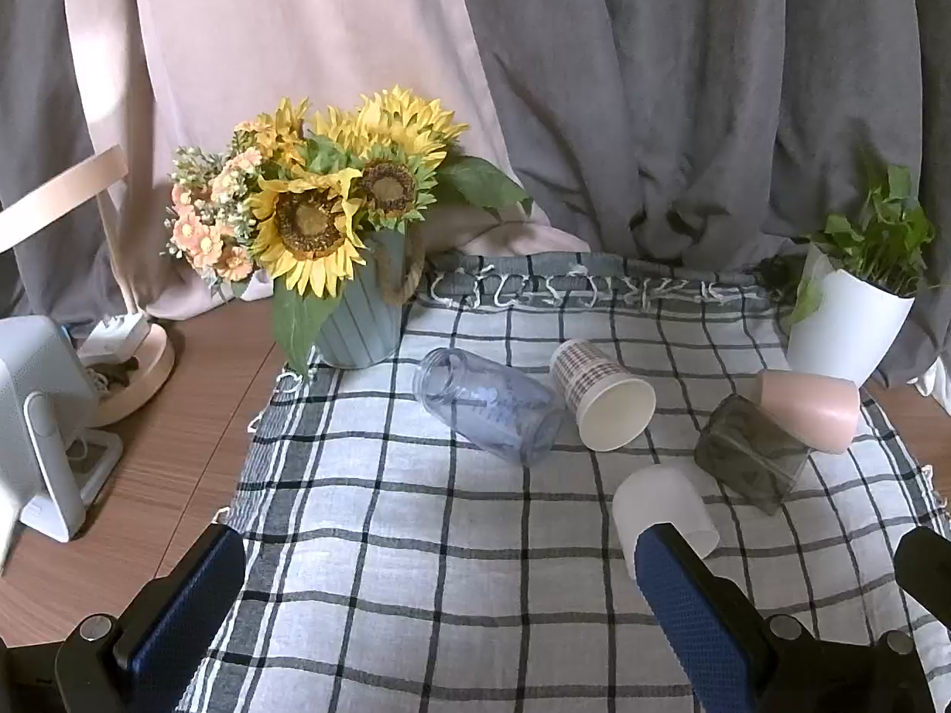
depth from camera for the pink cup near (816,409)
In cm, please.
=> Roughly 33.2 cm.
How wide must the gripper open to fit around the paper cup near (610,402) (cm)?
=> Roughly 5.9 cm.
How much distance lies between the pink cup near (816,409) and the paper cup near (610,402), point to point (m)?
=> The distance is about 0.208 m.
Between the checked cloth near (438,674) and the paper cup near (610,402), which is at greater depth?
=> I think the paper cup.
